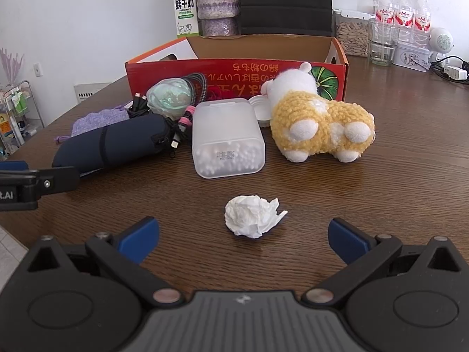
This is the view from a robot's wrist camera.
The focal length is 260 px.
Q1. Would the tissue at pixel (248, 215) make it through a 17 mm-wide passage?
A: No
B: Yes
A1. A

Q2. Which is nearer in depth, the yellow-white plush toy or the tissue at pixel (248, 215)?
A: the tissue
B: the yellow-white plush toy
A2. A

Q3. Actual length of the tissue at pixel (248, 215), please.
A: 10 mm
B: 21 mm
C: 43 mm
D: 89 mm
A3. C

